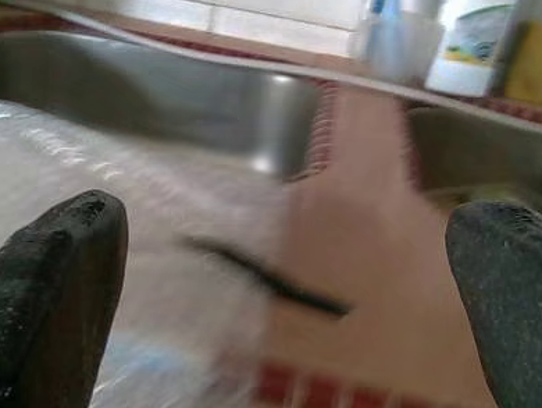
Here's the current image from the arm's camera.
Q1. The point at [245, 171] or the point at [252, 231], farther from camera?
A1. point at [245, 171]

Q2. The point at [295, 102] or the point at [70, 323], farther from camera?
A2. point at [295, 102]

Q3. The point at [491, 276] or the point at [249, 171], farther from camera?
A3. point at [249, 171]

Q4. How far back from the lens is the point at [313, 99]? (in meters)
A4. 0.623

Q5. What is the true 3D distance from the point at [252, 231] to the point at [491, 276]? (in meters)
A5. 0.231

